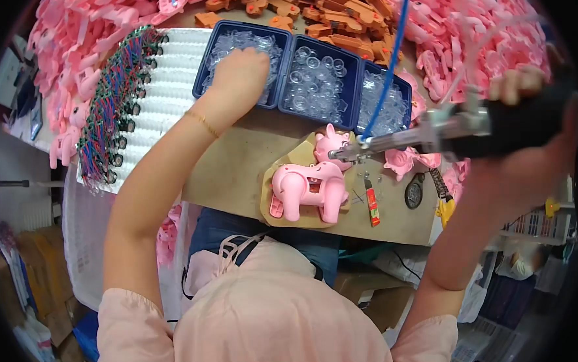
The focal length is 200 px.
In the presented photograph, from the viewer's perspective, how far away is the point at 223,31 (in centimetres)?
28.0

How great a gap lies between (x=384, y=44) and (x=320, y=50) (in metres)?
0.193

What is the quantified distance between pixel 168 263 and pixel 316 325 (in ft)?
2.970

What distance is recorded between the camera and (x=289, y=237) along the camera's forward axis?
1.547ft

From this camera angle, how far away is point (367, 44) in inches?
13.88

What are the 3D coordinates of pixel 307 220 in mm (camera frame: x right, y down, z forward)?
(32, 69, 344)

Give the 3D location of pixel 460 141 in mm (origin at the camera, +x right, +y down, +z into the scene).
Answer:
(114, -27, 95)

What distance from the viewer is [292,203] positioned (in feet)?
0.920

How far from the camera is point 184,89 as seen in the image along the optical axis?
11.83 inches

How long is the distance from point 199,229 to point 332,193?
0.332 m

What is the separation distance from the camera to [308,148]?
330mm

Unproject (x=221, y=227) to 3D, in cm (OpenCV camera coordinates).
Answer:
(-15.1, 10.2, 42.2)

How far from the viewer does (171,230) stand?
82.8 centimetres

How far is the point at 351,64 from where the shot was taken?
349 mm

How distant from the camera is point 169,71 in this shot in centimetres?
28.8
